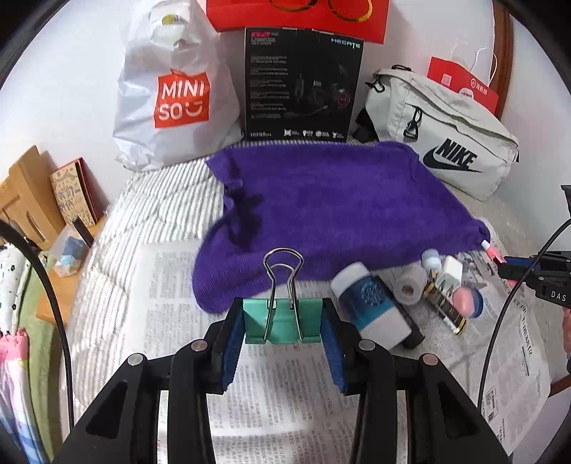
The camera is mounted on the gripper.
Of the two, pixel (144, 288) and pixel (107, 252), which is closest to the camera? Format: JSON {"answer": "pixel (144, 288)"}
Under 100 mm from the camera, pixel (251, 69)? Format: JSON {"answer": false}
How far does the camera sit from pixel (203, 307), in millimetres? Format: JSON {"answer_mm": 171}
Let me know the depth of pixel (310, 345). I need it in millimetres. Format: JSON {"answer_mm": 163}
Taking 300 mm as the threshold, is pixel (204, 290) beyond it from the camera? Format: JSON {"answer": false}
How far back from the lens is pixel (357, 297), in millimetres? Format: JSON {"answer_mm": 159}
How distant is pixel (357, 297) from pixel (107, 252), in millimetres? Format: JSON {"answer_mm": 289}
